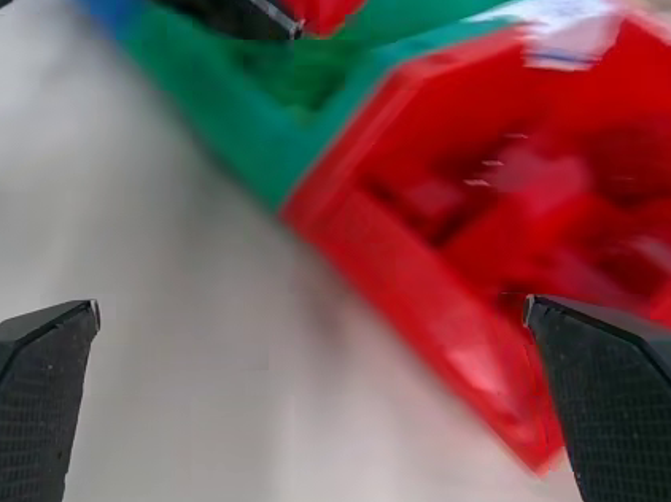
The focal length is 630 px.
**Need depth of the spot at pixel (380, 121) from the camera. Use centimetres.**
about 21.3 centimetres

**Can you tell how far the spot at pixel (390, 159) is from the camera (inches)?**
about 8.9 inches

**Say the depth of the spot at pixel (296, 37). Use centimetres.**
about 16.2 centimetres

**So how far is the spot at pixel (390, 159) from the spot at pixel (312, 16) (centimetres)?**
about 7.3 centimetres

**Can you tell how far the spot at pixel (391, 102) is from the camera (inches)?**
about 8.3 inches

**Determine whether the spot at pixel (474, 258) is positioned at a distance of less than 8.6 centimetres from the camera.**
no

